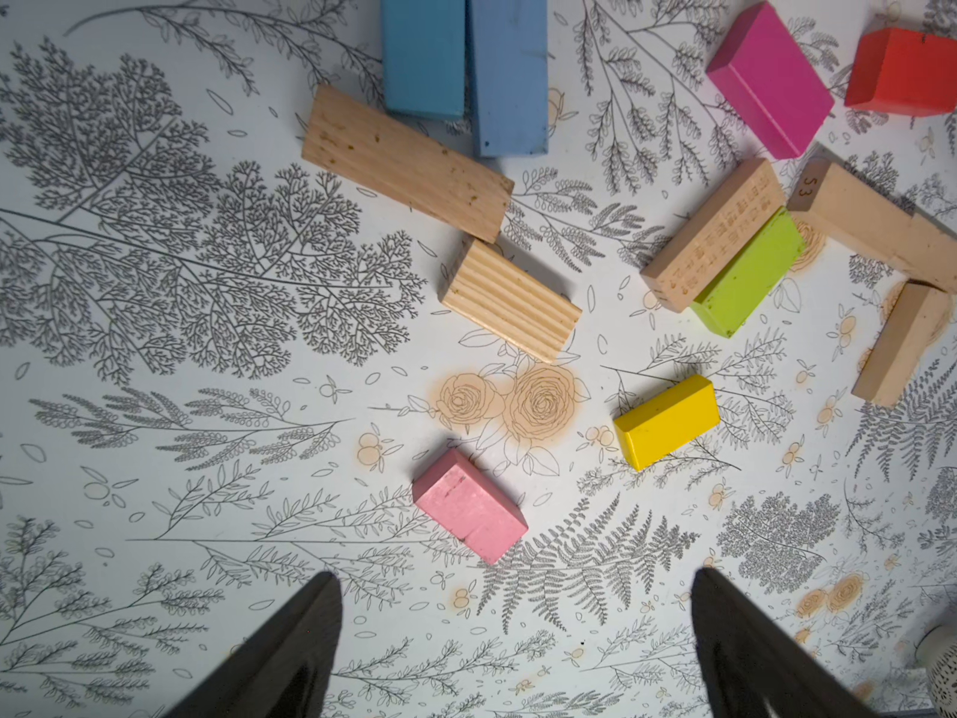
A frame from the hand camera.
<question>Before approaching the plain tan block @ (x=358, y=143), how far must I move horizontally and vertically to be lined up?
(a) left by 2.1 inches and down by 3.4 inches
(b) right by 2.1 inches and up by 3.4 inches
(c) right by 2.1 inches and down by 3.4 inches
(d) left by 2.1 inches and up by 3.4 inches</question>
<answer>(d) left by 2.1 inches and up by 3.4 inches</answer>
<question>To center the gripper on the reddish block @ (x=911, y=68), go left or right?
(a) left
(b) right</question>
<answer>(b) right</answer>
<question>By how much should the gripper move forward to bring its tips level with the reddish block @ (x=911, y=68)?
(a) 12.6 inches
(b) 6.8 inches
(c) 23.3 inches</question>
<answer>(b) 6.8 inches</answer>
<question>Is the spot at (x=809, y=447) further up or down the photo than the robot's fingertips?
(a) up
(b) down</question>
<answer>(a) up</answer>
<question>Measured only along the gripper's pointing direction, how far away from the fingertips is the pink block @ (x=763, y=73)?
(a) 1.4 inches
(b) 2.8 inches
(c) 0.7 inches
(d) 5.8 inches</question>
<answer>(d) 5.8 inches</answer>
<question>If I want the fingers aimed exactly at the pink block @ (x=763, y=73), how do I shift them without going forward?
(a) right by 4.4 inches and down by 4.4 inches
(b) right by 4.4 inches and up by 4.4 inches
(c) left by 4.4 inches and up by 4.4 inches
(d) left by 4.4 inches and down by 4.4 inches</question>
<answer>(b) right by 4.4 inches and up by 4.4 inches</answer>
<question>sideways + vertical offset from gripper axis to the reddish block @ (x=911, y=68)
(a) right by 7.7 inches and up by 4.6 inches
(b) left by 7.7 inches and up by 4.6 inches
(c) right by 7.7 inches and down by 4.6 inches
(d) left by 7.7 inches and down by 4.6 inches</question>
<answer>(a) right by 7.7 inches and up by 4.6 inches</answer>
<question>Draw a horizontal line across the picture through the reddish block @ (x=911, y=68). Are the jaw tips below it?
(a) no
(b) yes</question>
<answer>(b) yes</answer>
